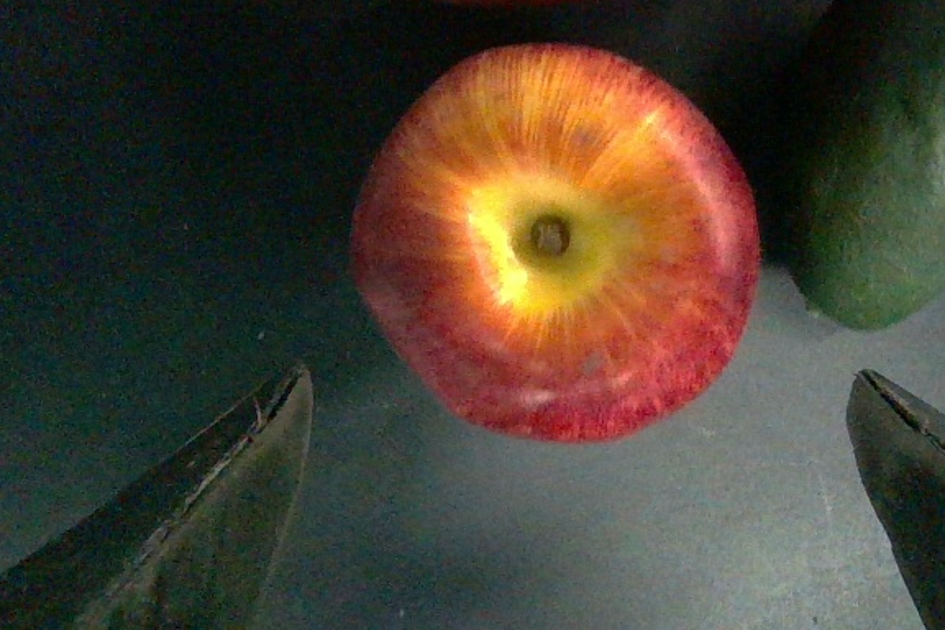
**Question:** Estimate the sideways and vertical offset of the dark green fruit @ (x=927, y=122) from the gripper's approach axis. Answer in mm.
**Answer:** Right: 67 millimeters, then up: 29 millimeters.

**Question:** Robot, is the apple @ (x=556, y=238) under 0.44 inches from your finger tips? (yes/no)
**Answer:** No.

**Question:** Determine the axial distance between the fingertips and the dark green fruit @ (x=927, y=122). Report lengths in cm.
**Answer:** 4.0 centimeters.

